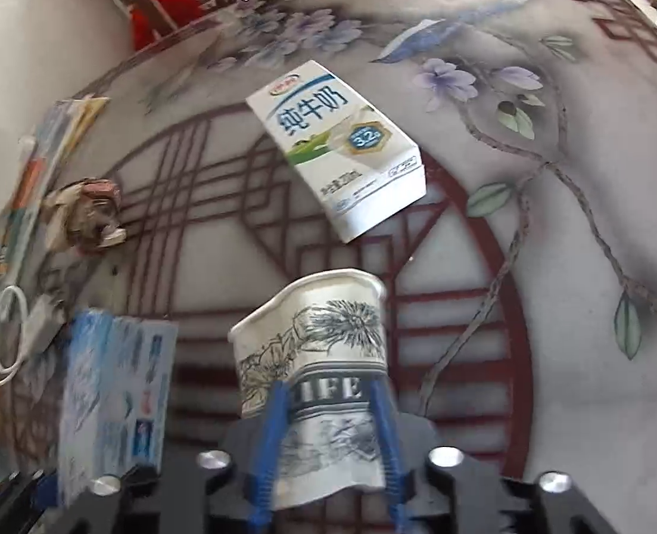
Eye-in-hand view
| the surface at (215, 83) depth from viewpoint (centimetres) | 30.0 |
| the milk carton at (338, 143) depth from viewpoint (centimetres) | 16.8 |
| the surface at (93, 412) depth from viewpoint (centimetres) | 12.1 |
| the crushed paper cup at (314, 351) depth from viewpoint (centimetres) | 12.0 |
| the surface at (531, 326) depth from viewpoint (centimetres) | 14.6 |
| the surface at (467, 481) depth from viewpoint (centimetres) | 6.4 |
